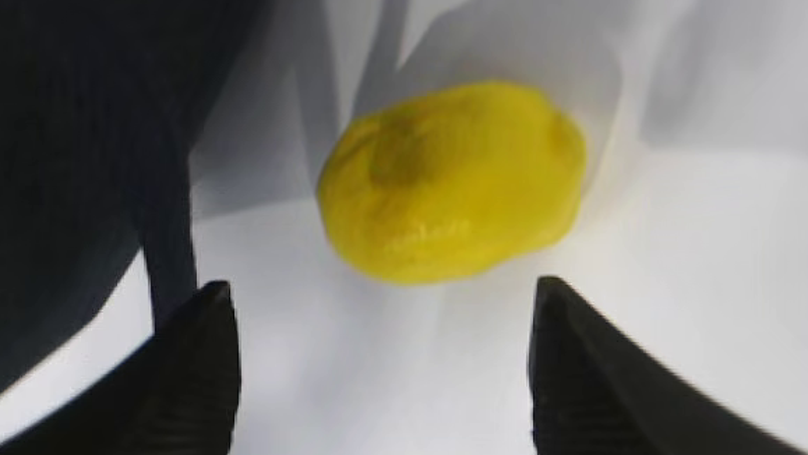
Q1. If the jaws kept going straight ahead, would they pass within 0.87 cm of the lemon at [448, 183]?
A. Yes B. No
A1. B. No

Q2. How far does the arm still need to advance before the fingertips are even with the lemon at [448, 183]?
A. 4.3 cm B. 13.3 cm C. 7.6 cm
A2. A. 4.3 cm

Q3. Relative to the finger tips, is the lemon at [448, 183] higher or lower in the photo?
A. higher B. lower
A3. A. higher

